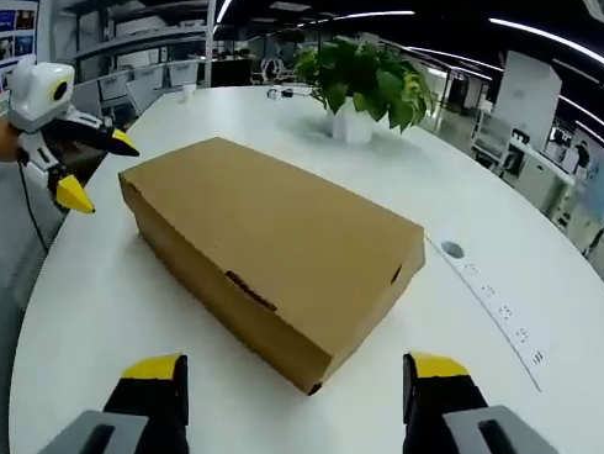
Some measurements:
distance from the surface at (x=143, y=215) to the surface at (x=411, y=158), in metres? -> Straight line: 0.648 metres.
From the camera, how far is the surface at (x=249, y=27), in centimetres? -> Depth: 490.2 centimetres.
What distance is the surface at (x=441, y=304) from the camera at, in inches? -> Roughly 10.4 inches from the viewpoint.
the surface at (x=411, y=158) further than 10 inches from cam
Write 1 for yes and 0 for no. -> 1
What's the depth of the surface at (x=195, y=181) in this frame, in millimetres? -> It's roughly 238 millimetres from the lens.
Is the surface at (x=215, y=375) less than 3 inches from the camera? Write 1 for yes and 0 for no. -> 0
